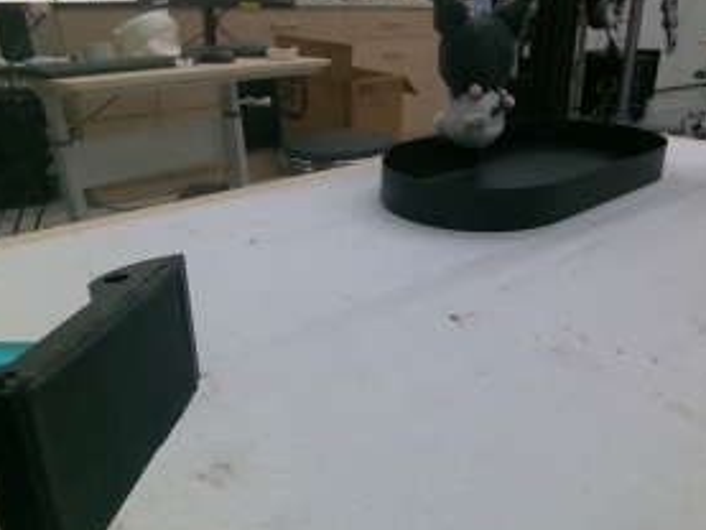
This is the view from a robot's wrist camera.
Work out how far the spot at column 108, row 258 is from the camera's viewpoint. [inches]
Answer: That's 13.5 in.
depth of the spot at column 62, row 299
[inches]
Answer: Its depth is about 11.7 in.
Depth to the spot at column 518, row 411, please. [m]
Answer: Its depth is about 0.199 m.
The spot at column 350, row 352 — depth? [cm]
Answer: The depth is 23.8 cm.
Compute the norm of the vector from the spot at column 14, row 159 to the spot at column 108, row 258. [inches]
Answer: The distance is about 89.2 in.
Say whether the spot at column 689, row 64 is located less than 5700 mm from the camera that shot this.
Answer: Yes.
